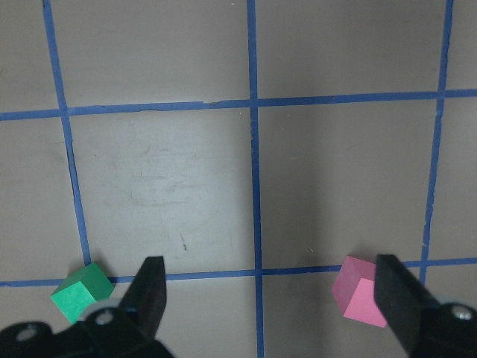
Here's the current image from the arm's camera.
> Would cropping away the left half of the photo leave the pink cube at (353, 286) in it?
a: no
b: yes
b
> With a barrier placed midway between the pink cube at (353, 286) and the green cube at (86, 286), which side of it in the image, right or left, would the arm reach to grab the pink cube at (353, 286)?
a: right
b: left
a
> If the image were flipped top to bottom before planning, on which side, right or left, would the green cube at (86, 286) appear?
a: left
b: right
a
